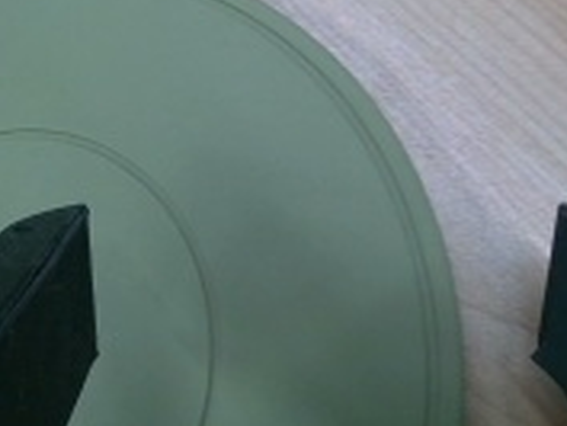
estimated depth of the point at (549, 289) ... 3.7 inches
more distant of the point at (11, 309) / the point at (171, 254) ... The point at (171, 254)
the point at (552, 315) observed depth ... 3.7 inches
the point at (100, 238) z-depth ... 5.1 inches
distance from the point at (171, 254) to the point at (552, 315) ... 2.5 inches
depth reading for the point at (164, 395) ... 4.7 inches
